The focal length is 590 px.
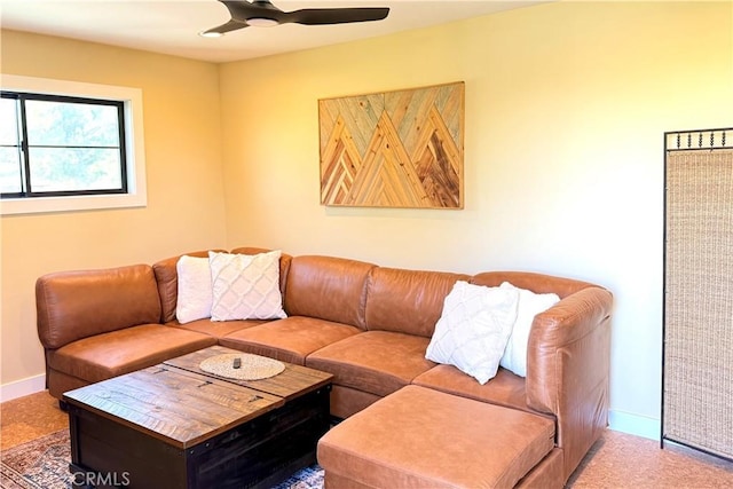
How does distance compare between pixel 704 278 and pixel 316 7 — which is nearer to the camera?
pixel 704 278

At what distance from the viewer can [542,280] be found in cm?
325

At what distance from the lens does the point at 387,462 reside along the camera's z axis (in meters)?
2.11

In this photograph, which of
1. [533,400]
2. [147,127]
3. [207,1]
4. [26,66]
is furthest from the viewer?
[147,127]

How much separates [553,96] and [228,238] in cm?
304

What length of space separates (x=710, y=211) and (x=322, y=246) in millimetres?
2663

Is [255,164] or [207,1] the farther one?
[255,164]

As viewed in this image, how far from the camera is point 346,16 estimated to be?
8.58 feet

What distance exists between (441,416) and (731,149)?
5.84 ft

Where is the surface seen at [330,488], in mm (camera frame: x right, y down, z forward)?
(-142, 963, 2326)

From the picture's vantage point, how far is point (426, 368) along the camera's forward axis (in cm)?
304

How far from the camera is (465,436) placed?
2.24 m

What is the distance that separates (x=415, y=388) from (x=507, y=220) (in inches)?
52.9

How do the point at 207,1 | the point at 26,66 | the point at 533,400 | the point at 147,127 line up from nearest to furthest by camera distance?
1. the point at 533,400
2. the point at 207,1
3. the point at 26,66
4. the point at 147,127

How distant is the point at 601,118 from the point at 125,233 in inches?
134

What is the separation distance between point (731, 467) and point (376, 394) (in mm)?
1728

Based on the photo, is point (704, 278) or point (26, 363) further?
point (26, 363)

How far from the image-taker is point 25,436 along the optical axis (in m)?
3.26

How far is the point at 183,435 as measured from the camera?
7.45 feet

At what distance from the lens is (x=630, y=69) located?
10.2ft

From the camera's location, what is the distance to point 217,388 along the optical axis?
2719 millimetres

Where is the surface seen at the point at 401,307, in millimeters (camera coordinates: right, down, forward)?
(217, 391, 3656)

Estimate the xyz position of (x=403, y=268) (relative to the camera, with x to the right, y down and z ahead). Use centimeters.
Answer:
(26, 17, 409)
